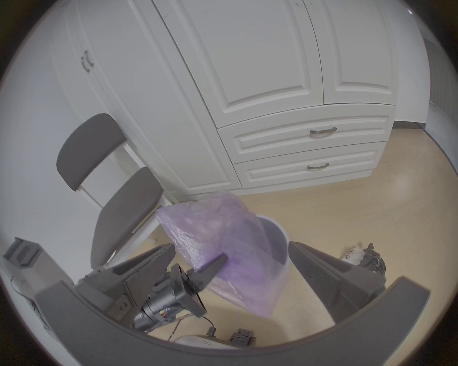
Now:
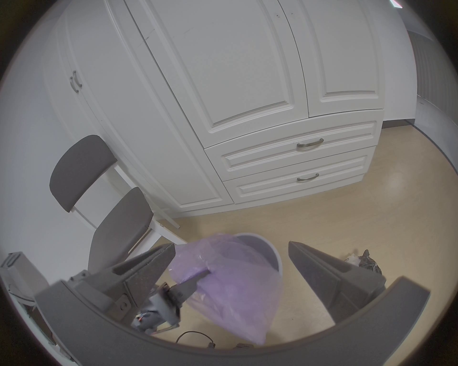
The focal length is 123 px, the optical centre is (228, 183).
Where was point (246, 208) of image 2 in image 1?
[253, 194]
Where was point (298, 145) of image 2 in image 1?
[311, 131]
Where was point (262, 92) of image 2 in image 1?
[279, 75]
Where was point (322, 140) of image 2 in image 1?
[335, 129]
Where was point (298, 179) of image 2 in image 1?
[308, 167]
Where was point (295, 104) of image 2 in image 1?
[311, 89]
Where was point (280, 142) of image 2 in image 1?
[293, 127]
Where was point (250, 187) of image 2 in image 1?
[260, 172]
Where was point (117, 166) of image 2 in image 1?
[126, 145]
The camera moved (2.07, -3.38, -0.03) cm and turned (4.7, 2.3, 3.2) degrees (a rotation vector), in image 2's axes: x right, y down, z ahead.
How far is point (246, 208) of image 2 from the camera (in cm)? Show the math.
In image 1: (253, 194)
Lens distortion: small
Without the rotation = (253, 194) rotated by (-4.7, -2.3, -3.2) degrees = (249, 203)
Disparity in y = 203 − 208 = -5 px, too small to triangulate
Depth ≈ 73.8 cm
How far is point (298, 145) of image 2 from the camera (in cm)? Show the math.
In image 1: (311, 131)
Lens distortion: too large to triangulate
Depth ≈ 41.2 cm
